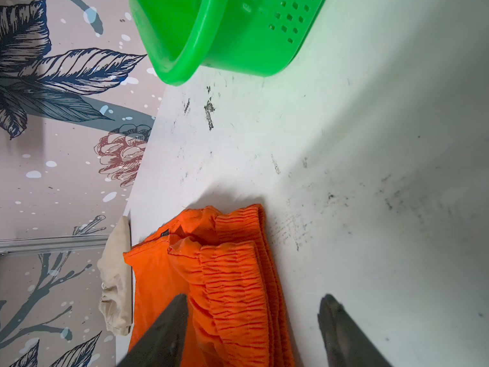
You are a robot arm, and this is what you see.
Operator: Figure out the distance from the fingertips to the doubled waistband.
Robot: 82mm
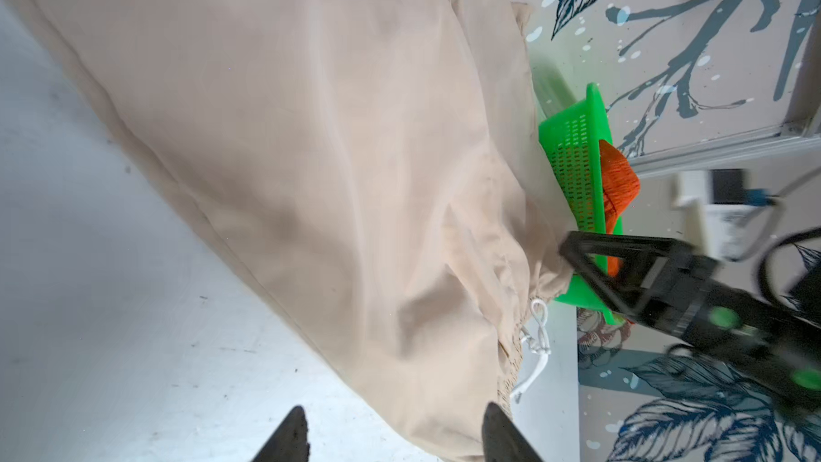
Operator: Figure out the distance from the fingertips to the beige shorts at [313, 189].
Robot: 108mm
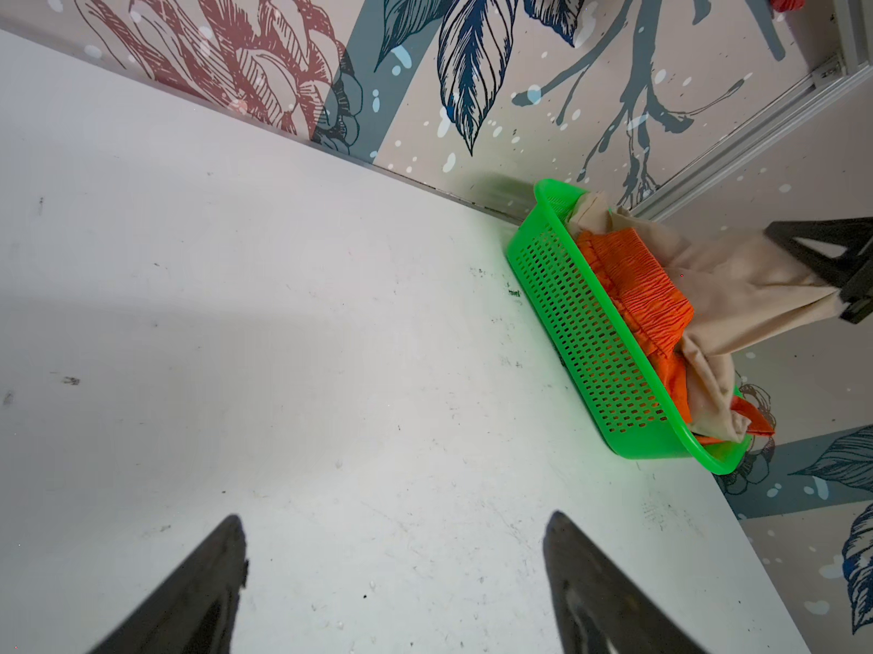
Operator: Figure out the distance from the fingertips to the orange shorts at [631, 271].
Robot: 425mm
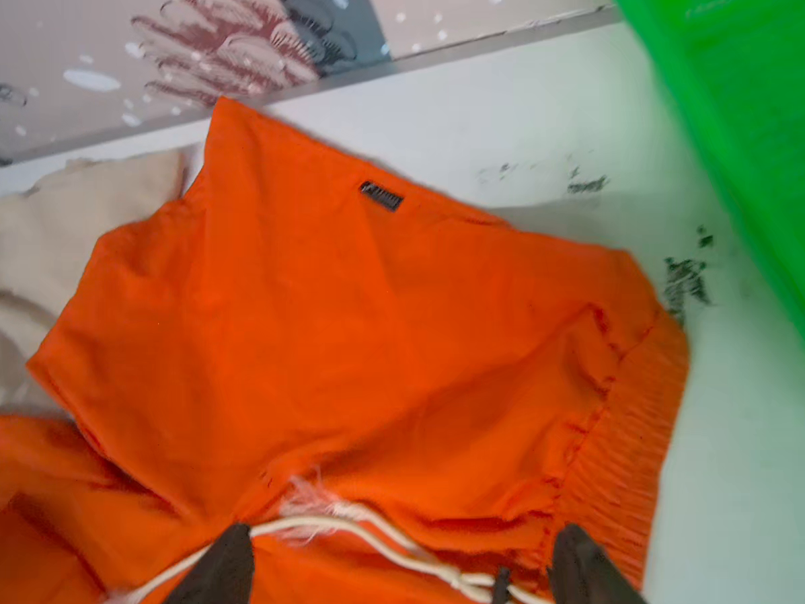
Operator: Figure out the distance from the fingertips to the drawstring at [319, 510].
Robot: 204mm
